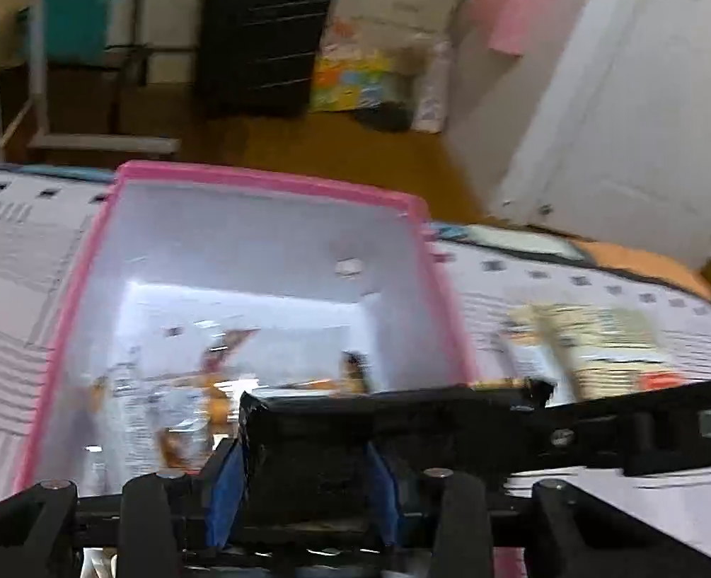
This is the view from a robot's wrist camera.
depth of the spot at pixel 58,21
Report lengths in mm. Roughly 1060 millimetres
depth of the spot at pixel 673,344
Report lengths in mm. Roughly 525 millimetres
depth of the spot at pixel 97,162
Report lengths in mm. Roughly 1166 millimetres
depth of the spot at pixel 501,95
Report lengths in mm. Roughly 1437 millimetres
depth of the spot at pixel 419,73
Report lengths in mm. Roughly 1737 millimetres
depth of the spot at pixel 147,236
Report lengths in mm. Roughly 358 millimetres
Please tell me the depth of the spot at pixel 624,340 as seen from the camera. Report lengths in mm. Roughly 431 millimetres
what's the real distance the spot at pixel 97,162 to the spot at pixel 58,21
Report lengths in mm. Roughly 402 millimetres
